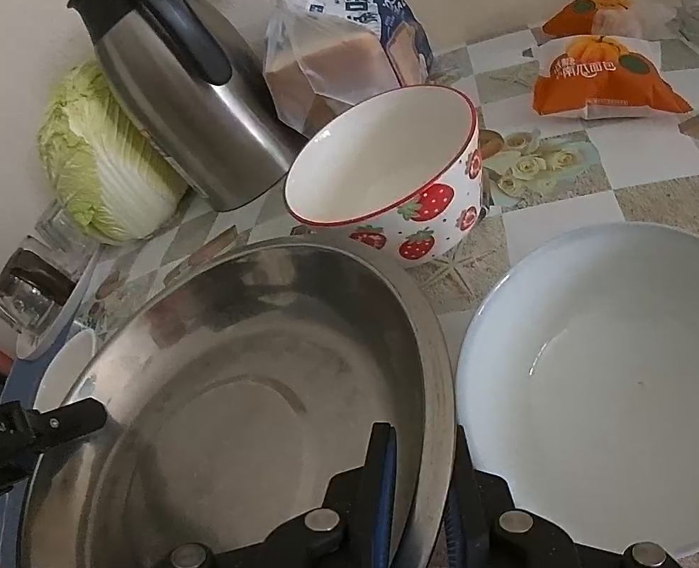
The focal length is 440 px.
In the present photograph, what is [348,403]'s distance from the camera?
160 mm

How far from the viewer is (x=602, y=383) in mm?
137

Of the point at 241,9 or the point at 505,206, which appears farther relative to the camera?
the point at 241,9

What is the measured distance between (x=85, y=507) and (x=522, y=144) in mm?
347

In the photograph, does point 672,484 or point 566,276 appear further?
point 566,276

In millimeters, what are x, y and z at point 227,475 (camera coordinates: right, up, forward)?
(-55, -81, 170)

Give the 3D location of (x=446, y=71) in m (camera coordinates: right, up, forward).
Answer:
(0.085, 0.203, 0.371)

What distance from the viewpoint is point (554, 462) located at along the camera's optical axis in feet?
0.425

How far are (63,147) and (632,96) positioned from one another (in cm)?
47.9

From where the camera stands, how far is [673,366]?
0.409 ft

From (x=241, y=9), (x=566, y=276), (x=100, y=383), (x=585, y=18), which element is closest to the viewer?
(x=566, y=276)

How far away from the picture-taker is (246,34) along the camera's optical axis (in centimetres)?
41.5

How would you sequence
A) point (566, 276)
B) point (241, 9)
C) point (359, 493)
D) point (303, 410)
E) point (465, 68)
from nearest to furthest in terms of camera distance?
1. point (359, 493)
2. point (566, 276)
3. point (303, 410)
4. point (465, 68)
5. point (241, 9)

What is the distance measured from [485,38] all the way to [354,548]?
0.454 metres

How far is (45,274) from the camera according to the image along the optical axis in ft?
1.573

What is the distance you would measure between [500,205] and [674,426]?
160 millimetres

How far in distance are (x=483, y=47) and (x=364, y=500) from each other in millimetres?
423

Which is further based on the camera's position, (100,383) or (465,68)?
(465,68)

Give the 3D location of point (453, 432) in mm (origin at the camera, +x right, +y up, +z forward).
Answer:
(24, -35, 98)

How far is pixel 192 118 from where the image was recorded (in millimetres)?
340

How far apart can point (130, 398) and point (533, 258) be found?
0.221 metres

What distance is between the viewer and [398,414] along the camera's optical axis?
140mm

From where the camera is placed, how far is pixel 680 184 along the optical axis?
7.31 inches
